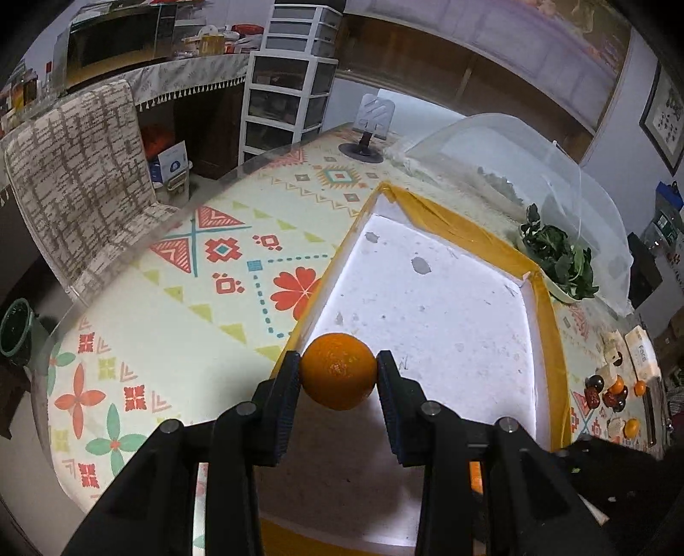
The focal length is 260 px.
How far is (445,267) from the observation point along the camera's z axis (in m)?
0.266

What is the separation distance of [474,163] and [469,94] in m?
1.085

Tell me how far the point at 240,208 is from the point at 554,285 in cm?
43.6

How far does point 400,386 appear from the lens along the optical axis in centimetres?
9.0

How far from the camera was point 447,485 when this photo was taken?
0.045m

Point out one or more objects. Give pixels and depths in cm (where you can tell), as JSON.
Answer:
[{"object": "clear dome cover", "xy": [513, 163]}, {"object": "orange tangerine", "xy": [337, 371], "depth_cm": 10.3}, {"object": "chair", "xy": [77, 178]}]

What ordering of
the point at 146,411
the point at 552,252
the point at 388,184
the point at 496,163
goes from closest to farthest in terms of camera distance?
the point at 146,411, the point at 388,184, the point at 552,252, the point at 496,163

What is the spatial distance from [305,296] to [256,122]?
4.665ft

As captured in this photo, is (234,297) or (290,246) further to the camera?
(290,246)

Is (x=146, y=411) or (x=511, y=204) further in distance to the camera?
(x=511, y=204)

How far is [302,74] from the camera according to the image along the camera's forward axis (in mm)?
945

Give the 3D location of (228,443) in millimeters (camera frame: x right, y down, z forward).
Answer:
(-31, 43, 60)

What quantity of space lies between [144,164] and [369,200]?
726mm

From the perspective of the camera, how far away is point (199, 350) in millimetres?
155

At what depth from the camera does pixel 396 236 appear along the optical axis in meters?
0.276

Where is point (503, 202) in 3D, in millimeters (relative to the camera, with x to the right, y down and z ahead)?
(314, -168, 412)

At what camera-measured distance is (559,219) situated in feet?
1.261

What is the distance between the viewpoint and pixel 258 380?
0.154 m
